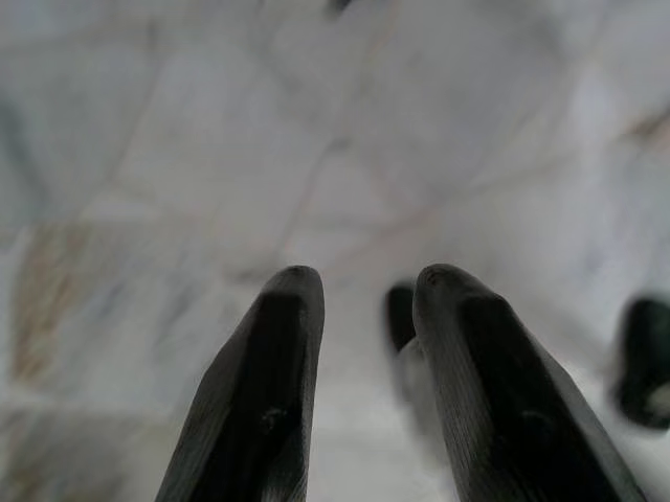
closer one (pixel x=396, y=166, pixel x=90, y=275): Pixel x=396, y=166
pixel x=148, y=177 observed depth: 798 millimetres
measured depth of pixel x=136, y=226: 790 millimetres
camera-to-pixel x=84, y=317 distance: 793 millimetres
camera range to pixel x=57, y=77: 828 millimetres
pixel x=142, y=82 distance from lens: 811 millimetres
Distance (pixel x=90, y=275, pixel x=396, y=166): 599 millimetres
